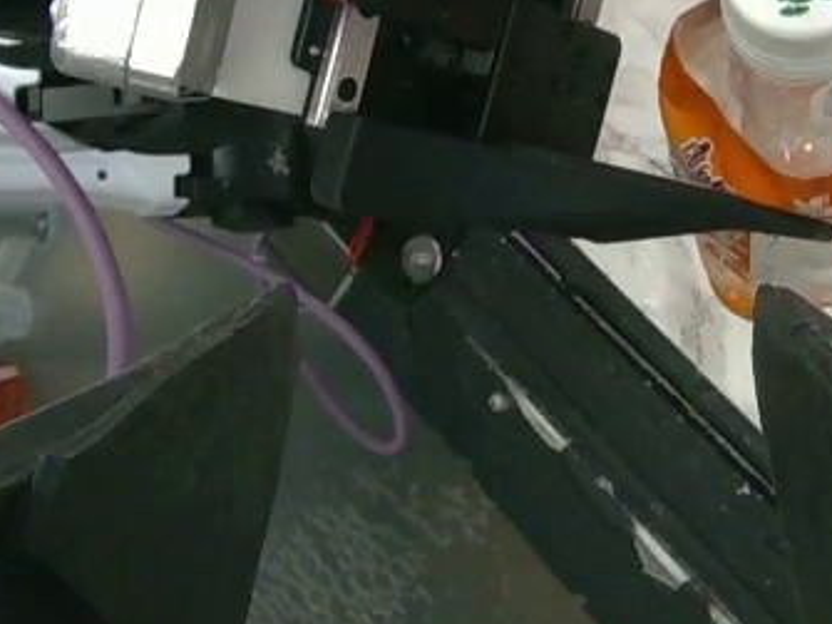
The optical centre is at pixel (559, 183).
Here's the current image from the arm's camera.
x, y, z in cm of the bottle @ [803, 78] relative to the camera (x right, y down, z forward)?
[4.7, -2.0, 18.8]

